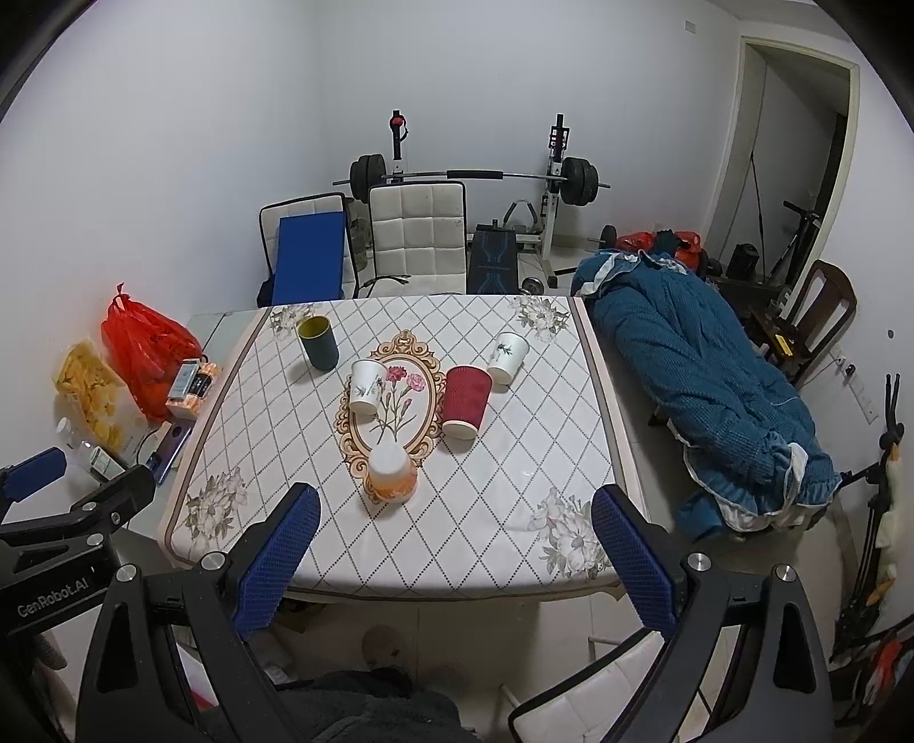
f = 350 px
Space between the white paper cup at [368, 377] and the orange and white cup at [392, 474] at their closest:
12.3 cm
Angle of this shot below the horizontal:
47 deg
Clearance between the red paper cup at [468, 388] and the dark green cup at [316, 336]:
25.4 cm
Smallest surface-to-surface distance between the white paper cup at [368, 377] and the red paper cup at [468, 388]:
12.2 cm
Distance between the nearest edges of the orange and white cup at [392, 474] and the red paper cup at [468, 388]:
9.4 cm
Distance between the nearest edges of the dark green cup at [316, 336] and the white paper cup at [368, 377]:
7.9 cm
